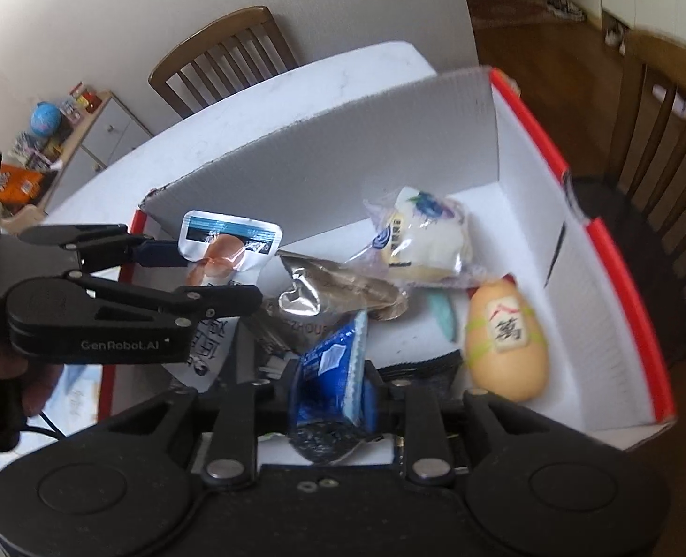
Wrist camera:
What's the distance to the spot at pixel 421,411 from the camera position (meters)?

0.080 meters

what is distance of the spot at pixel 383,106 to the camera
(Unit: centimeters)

19.1 centimeters

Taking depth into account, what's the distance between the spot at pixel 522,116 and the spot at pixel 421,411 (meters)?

0.153 meters

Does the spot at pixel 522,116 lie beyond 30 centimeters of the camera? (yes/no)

no

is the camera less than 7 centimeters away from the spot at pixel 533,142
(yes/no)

no

